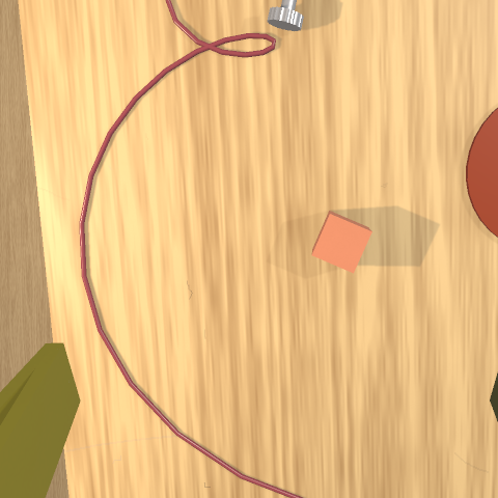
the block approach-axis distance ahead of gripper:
16.9 centimetres
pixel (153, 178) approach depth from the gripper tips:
21.2 centimetres
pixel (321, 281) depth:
32.5 centimetres
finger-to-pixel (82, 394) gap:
27.3 centimetres
